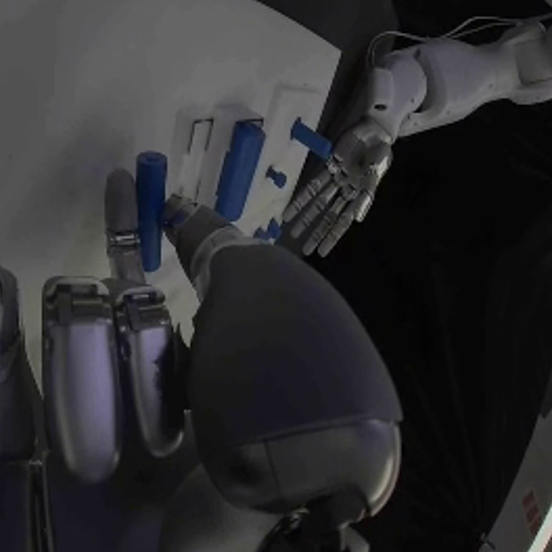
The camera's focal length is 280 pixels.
Q: Would you say the point at (84, 57) or the point at (19, 74) is farther from the camera?
A: The point at (84, 57)
Q: Verify: the point at (262, 24) has smaller depth from the camera than the point at (162, 1).
A: No
Q: Depth to the point at (1, 107), please. In centimeters, please. A rough figure will do.
A: Approx. 6 cm
Q: What's the camera's distance to the point at (216, 162)? In centimeters, please. A rough figure will do.
A: Approx. 21 cm
Q: depth of the point at (224, 105)
In centimeters, please. A rough figure will do.
A: Approx. 19 cm
